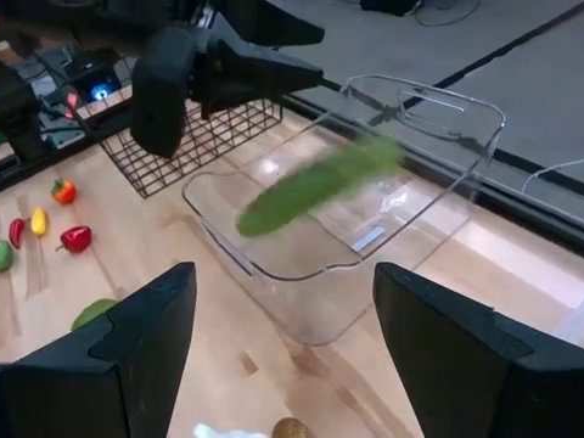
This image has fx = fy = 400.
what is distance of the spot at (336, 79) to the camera 97.1 in
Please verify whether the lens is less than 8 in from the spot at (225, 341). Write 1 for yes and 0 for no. 0
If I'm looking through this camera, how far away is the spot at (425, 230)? 15.8 in
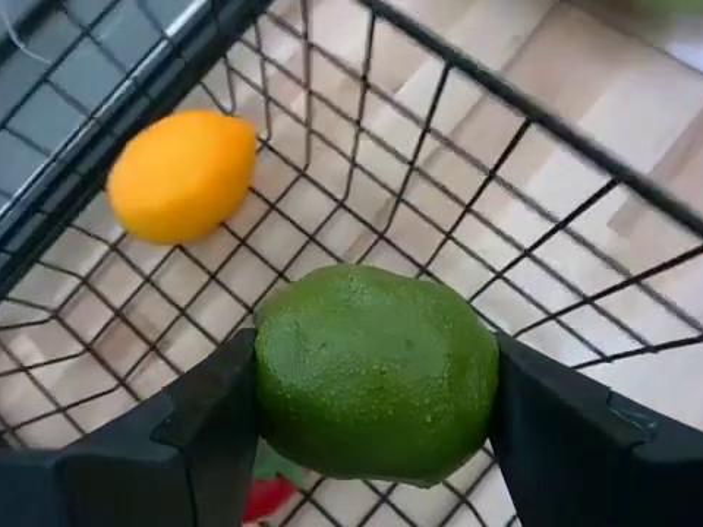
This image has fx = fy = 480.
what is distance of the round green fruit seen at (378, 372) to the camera 3.3 in
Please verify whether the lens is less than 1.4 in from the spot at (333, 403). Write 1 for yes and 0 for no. 0
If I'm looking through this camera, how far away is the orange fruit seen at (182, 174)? 8.4 in
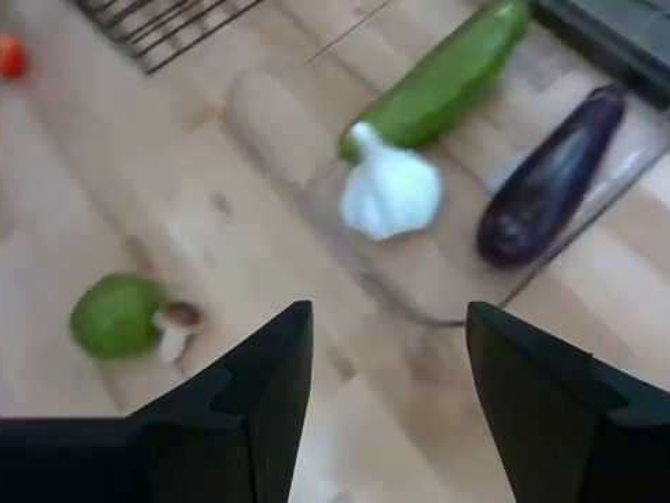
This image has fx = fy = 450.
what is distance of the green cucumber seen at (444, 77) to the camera 11.1 in
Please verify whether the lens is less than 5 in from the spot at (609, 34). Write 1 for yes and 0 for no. 0
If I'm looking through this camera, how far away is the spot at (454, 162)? 12.2 in
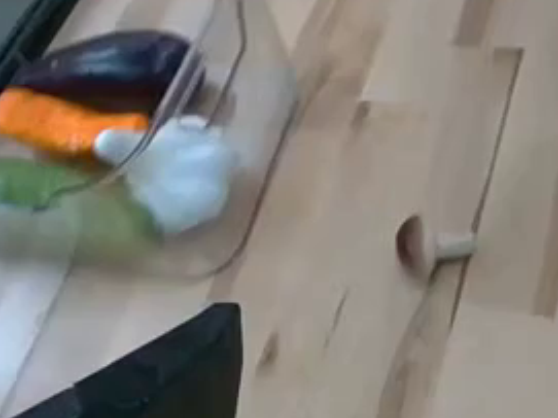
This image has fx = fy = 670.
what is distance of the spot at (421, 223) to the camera 11.8 in
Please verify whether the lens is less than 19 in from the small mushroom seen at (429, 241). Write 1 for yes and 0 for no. 1
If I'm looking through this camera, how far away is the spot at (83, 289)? 15.5 in
